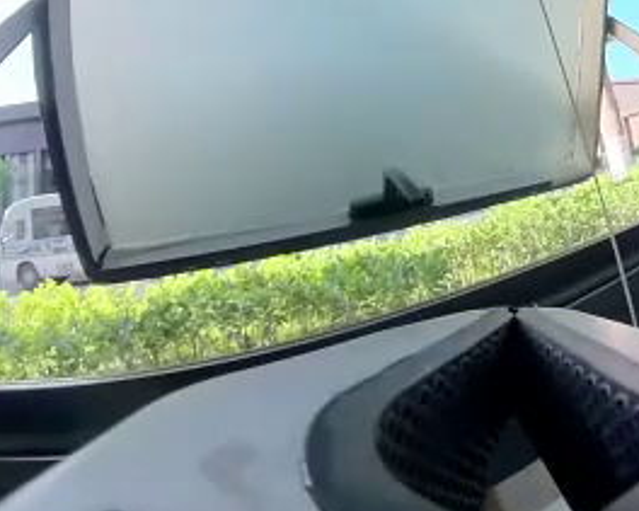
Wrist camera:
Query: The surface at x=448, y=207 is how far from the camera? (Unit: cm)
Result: Around 51.8 cm
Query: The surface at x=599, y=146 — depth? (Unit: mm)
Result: Around 498 mm
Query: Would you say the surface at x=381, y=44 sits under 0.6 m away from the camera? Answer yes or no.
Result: Yes
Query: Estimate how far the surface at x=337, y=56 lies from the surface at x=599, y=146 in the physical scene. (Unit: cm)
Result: Around 48.2 cm
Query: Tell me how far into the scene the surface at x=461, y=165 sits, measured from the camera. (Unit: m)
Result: Around 0.512 m
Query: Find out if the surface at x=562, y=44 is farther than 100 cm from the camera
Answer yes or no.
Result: No
